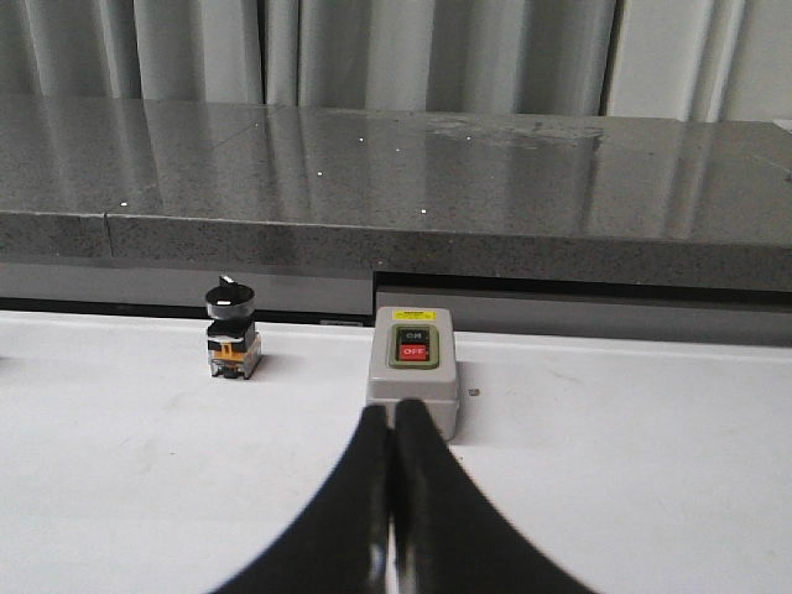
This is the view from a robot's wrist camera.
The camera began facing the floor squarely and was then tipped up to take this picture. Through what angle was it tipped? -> approx. 64°
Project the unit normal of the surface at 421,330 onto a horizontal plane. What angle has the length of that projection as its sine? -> approx. 1°
